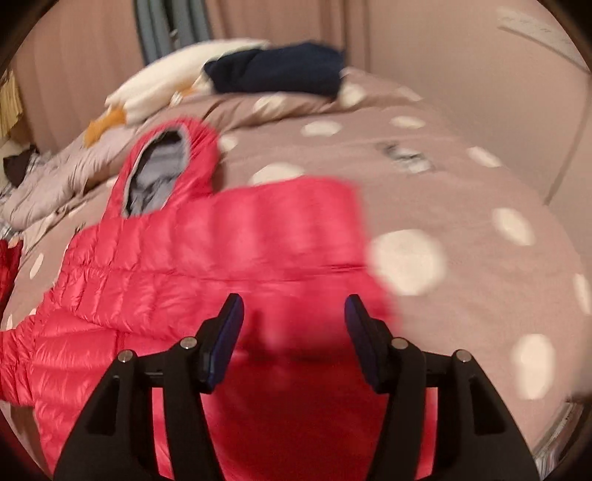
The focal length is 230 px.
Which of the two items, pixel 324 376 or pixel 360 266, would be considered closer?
pixel 324 376

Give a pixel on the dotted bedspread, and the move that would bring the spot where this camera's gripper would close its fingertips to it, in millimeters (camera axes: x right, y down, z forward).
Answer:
[463,229], offset (177, -50, 65)

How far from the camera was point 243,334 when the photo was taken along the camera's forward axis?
0.135 m

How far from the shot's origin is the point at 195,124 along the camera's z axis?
31.5cm

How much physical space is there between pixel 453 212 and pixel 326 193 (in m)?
0.154

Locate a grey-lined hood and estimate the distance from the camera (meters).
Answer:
[163, 174], 0.289 meters

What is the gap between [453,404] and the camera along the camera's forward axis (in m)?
0.047

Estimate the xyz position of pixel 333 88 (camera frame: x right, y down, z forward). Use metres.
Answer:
(0.077, -0.316, 0.383)

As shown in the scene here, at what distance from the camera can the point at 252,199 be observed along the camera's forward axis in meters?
0.188

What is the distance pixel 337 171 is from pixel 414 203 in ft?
0.341

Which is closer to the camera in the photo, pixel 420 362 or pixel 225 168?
pixel 420 362

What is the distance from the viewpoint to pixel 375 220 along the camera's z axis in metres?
0.216

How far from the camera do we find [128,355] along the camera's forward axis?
0.202ft

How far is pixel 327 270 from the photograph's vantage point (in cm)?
15.6

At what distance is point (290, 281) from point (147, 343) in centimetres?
11.9

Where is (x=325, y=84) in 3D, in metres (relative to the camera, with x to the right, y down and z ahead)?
(0.058, -0.319, 0.376)

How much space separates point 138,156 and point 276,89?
29.6 cm

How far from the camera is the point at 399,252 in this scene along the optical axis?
0.620 ft

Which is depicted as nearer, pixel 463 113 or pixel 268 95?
pixel 268 95
